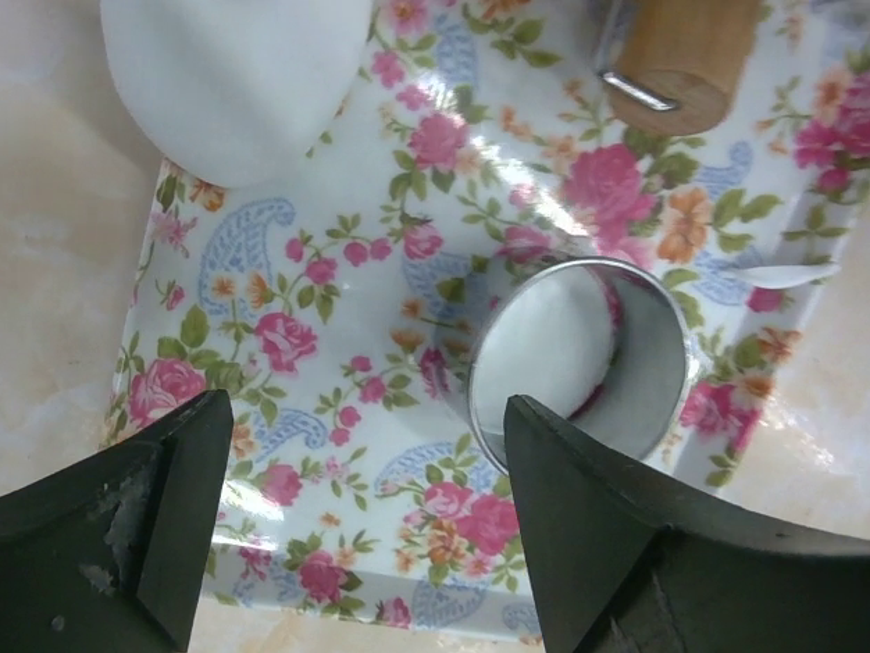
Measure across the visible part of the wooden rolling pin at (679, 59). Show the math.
True span ≈ 2.8 cm
Edge pixels: (623, 47), (741, 74)
Span in pixels = √((741 - 623)² + (74 - 47)²) = 121 px
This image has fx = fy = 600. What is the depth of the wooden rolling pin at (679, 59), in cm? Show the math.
Depth = focal length · true span / span in pixels = 600 · 2.8 / 121 = 13.9 cm
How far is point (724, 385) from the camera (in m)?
0.218
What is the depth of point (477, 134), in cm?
17.8
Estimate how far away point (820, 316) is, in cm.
22.4
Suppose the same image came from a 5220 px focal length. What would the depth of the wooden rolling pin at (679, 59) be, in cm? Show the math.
Depth = focal length · true span / span in pixels = 5220 · 2.8 / 121 = 120.8 cm
